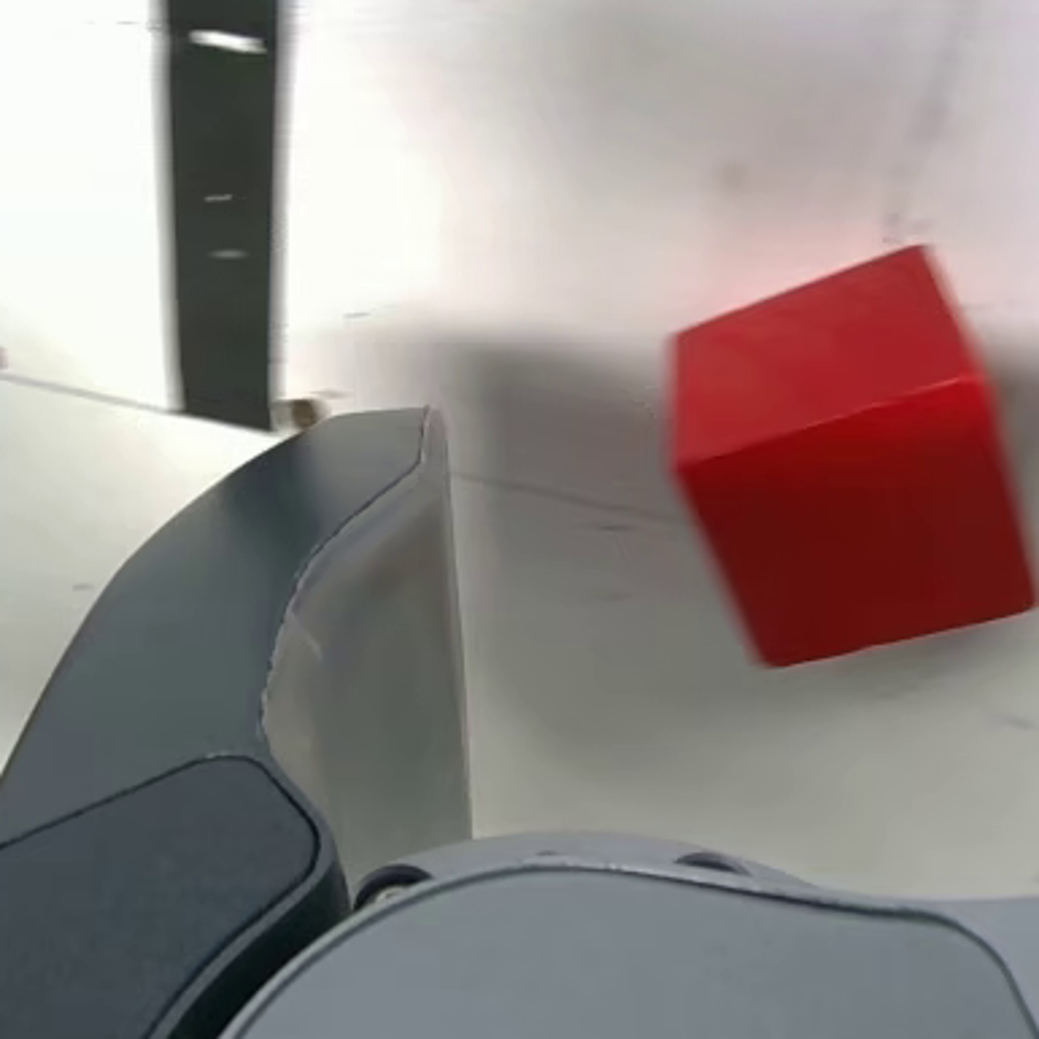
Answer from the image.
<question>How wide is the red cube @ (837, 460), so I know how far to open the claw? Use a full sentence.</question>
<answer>Width-wise, the red cube @ (837, 460) comes in at 3.9 centimetres.</answer>
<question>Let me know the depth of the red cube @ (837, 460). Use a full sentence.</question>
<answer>Measured from the camera, the red cube @ (837, 460) is 13.7 centimetres away.</answer>
